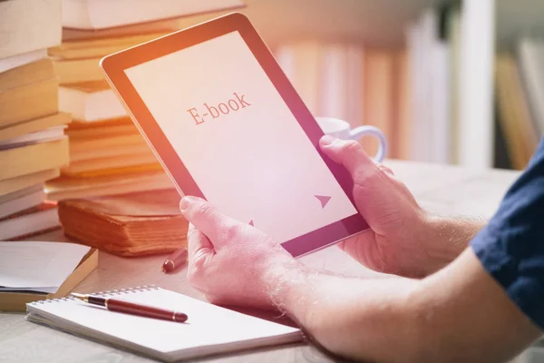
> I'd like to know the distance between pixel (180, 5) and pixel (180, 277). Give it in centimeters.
31.5 centimetres
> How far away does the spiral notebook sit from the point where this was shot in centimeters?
86.1 centimetres
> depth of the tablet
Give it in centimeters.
101.5 centimetres
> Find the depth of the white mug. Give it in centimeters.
117.2 centimetres
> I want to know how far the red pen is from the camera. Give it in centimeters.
90.3 centimetres
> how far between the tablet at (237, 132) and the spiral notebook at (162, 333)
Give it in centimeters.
22.9 centimetres
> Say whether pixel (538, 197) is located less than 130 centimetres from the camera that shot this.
Yes
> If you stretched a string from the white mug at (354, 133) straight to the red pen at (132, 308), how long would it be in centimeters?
36.8 centimetres
